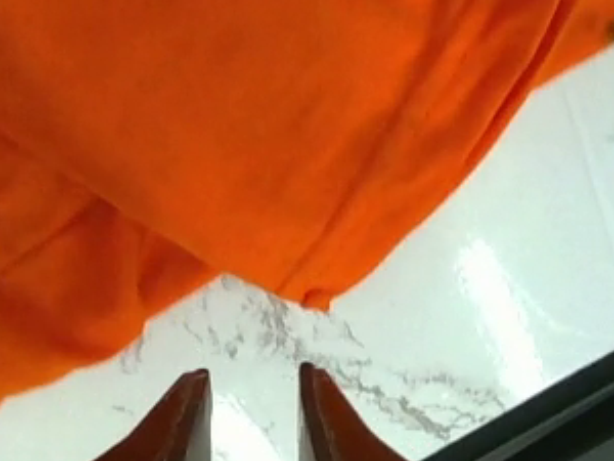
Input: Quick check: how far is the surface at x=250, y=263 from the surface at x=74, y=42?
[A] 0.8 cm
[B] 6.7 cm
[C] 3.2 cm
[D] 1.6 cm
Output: [B] 6.7 cm
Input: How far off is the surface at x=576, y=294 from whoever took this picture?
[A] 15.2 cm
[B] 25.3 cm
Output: [B] 25.3 cm
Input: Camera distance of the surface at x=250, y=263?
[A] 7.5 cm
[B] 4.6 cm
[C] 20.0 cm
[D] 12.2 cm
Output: [C] 20.0 cm
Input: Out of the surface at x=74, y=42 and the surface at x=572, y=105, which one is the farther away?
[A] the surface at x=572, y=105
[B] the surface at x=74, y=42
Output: [A] the surface at x=572, y=105
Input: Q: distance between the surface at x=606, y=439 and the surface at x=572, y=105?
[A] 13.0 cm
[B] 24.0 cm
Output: [A] 13.0 cm
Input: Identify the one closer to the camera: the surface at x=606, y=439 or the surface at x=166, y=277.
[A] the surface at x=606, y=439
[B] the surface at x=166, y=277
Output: [B] the surface at x=166, y=277
